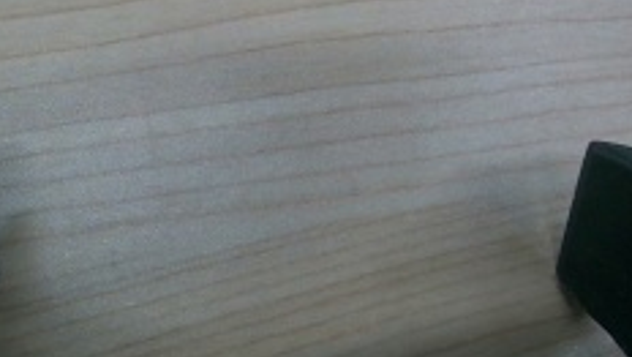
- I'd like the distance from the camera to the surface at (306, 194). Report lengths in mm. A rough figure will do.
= 104
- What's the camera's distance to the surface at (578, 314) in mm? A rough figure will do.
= 104
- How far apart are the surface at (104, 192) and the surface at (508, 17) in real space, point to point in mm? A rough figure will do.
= 86
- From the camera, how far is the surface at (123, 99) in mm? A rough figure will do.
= 105
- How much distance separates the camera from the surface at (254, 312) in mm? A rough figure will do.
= 95
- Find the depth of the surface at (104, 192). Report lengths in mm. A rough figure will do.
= 98
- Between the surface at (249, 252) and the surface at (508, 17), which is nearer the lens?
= surface at (249, 252)
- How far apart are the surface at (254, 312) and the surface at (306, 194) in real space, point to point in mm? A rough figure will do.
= 22
